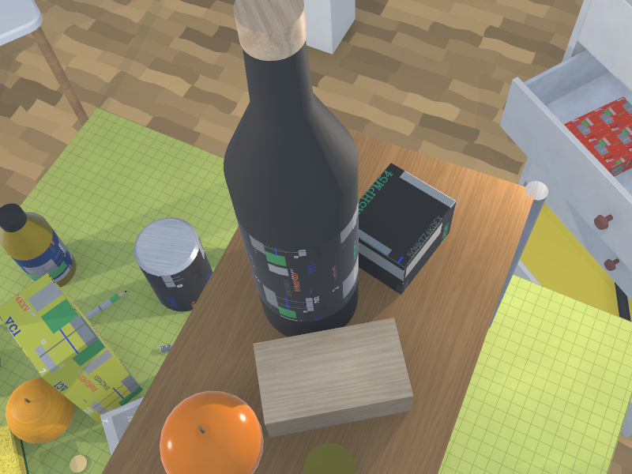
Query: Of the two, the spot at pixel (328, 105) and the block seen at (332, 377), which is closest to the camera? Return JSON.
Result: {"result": "block seen at (332, 377)"}
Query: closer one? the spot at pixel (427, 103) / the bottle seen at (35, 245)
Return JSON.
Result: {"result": "bottle seen at (35, 245)"}
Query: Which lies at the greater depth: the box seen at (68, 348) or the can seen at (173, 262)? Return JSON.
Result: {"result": "can"}
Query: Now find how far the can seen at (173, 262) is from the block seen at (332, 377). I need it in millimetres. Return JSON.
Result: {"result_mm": 351}
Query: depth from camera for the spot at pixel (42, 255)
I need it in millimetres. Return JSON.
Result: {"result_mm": 850}
